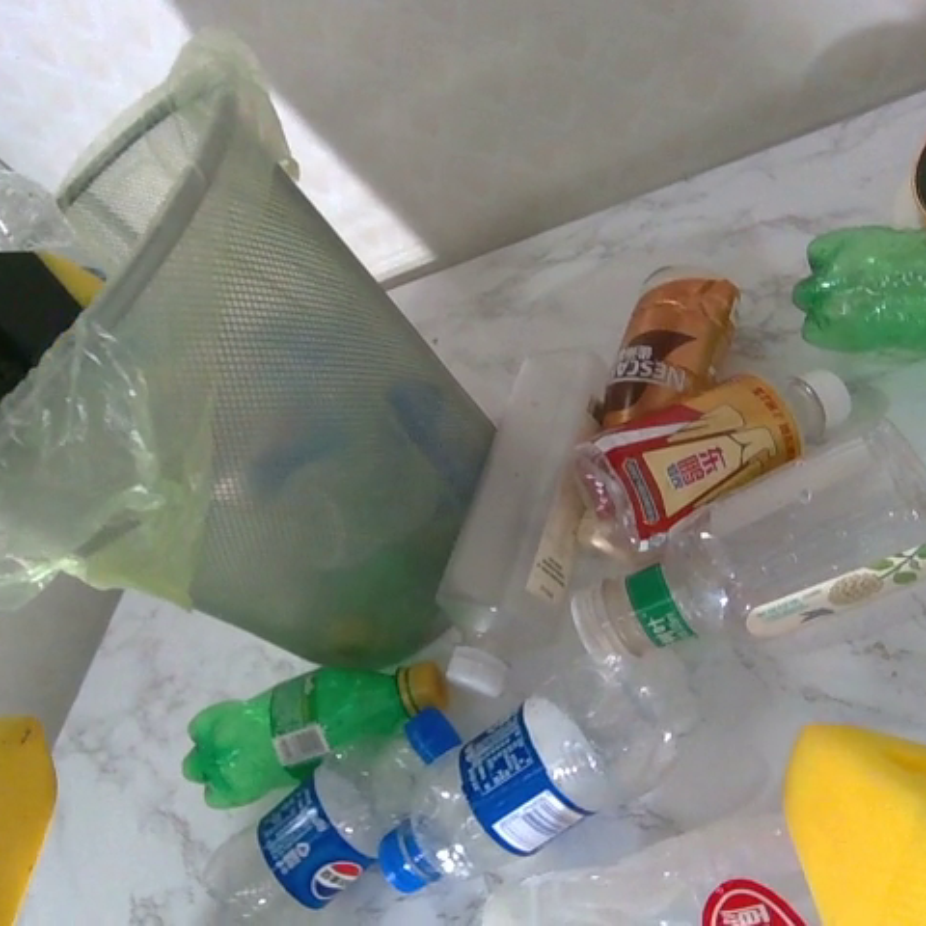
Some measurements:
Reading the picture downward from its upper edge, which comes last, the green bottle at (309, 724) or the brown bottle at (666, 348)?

the green bottle

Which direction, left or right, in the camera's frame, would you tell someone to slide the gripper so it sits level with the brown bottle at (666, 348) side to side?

right

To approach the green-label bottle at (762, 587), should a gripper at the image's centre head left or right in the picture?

right

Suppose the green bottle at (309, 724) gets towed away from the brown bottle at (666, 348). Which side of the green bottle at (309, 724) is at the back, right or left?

right

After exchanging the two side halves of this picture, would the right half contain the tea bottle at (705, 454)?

no

